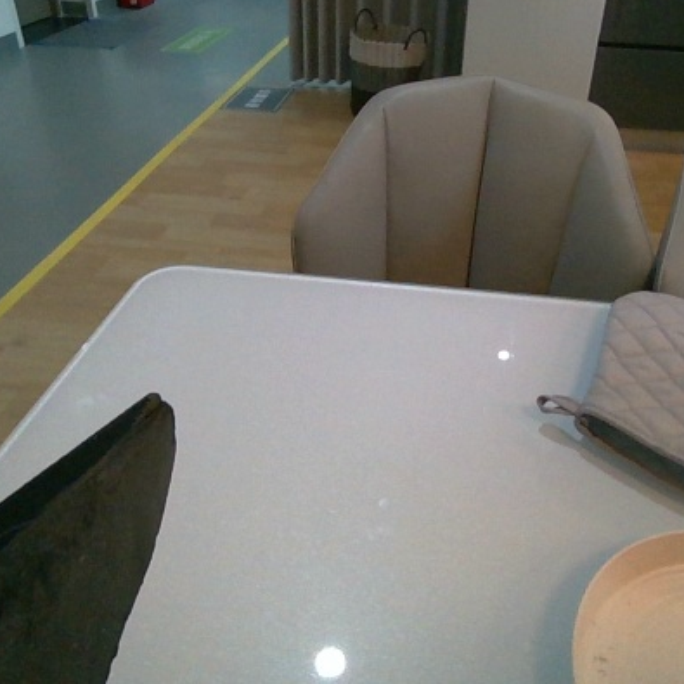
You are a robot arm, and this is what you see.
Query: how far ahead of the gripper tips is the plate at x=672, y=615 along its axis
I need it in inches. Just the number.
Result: 7.6
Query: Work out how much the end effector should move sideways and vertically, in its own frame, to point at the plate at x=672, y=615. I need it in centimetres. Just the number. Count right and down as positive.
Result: [17.1, 33.6]
